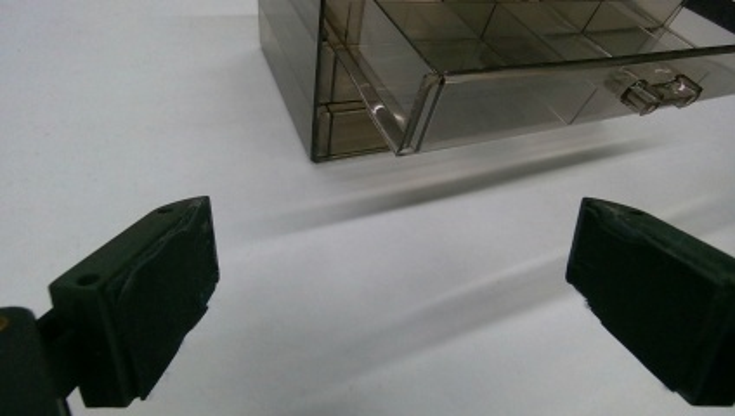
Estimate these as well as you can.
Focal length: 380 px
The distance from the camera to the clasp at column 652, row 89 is 15 cm.
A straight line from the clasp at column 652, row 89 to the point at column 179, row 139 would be 22 cm long.
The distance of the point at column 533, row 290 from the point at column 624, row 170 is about 14 cm.
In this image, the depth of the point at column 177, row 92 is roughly 23 cm.
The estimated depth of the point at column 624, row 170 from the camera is 25 cm.
